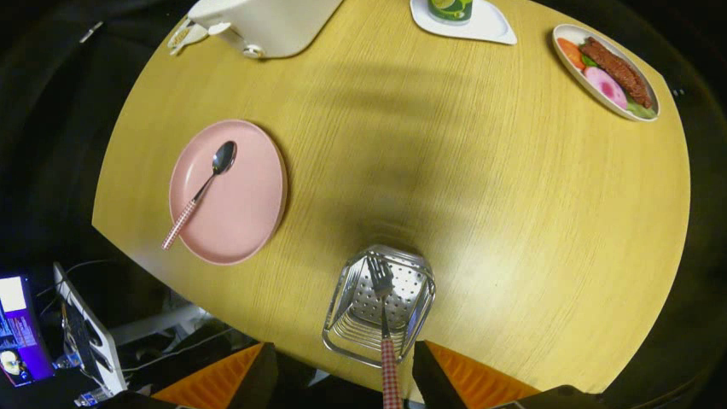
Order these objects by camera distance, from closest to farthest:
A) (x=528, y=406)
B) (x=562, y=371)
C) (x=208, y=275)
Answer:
(x=528, y=406) → (x=562, y=371) → (x=208, y=275)

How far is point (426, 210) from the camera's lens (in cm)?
29.2

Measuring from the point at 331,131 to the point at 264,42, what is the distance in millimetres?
177

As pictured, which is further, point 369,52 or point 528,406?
point 369,52

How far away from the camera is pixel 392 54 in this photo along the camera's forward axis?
1.056ft

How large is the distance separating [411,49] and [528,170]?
228 mm

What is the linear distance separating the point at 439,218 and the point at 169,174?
41.8 cm

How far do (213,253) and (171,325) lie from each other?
1.41 meters

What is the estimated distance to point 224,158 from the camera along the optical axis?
34.5 cm

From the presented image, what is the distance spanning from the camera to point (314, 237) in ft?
1.06

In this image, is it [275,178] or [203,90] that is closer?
[275,178]

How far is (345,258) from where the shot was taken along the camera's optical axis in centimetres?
31.2

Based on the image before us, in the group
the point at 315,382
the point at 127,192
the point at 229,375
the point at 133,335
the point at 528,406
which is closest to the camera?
the point at 528,406

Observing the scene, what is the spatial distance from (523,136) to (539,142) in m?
0.02

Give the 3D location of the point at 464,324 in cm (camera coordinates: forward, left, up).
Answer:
(26.6, -11.4, -14.5)

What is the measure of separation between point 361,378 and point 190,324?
4.639ft

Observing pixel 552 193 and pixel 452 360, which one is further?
pixel 552 193

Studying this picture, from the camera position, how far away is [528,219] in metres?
0.26

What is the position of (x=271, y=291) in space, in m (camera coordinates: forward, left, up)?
(0.332, 0.119, -0.127)

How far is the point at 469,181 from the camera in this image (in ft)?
0.93

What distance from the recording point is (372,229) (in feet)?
1.00

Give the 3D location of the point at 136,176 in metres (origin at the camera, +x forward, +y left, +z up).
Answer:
(0.406, 0.428, 0.083)

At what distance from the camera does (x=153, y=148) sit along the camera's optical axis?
1.311ft
